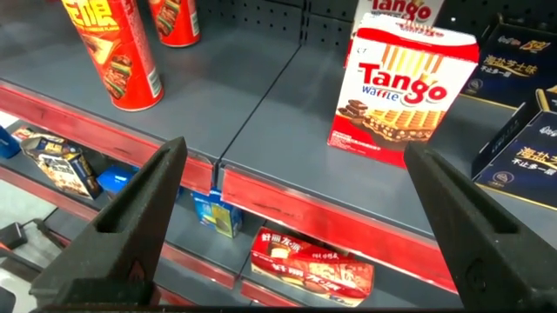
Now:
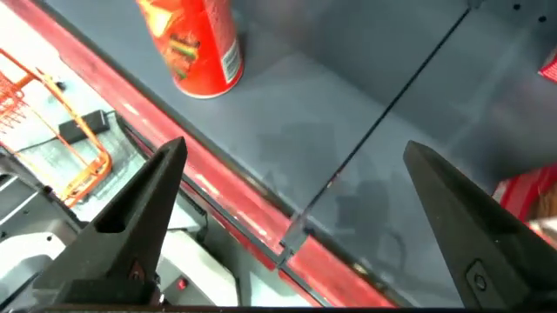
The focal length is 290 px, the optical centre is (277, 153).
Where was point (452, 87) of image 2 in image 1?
[302, 81]
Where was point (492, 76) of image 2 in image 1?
[324, 73]
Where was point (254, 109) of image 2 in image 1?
[176, 112]
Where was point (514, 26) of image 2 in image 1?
[328, 47]
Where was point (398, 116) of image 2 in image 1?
[273, 100]
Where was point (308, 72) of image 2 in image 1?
[210, 87]
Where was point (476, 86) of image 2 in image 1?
[316, 79]
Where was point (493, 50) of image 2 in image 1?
[321, 61]
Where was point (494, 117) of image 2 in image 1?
[330, 91]
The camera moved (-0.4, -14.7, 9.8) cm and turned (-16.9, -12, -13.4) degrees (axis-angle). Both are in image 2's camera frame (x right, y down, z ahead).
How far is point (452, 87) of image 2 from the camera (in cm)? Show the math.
Match in image 1: (302, 81)
Lens distortion: small
Corrected for the turn = (302, 81) rotated by (16.9, 12, 13.4) degrees = (403, -9)
Disparity in y = -9 - 87 = -96 px
Pixels from centre = -9 - 153 = -162 px
Depth = (focal length · move down - pixels from centre · move ahead) / disparity = (290 · (-14.7) - (-162) · 9.8) / (-96) = (-4263 - (-1587.6)) / (-96) = -2675.4 / (-96) = 27.9 cm
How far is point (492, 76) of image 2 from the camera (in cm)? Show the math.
Match in image 1: (324, 73)
Lens distortion: small
Corrected for the turn = (324, 73) rotated by (16.9, 12, 13.4) degrees = (434, -15)
Disparity in y = -15 - 76 = -91 px
Pixels from centre = -15 - 153 = -168 px
Depth = (focal length · move down - pixels from centre · move ahead) / disparity = (290 · (-14.7) - (-168) · 9.8) / (-91) = (-4263 - (-1646.4)) / (-91) = -2616.6 / (-91) = 28.8 cm
